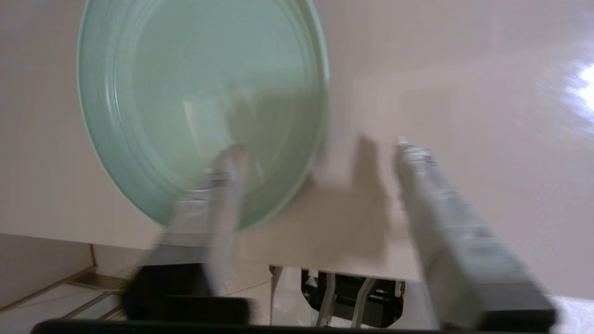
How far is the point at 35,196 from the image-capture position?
0.283 m

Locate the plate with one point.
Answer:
(200, 93)

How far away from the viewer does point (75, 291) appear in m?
1.589

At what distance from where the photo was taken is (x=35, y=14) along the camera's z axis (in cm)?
23.7
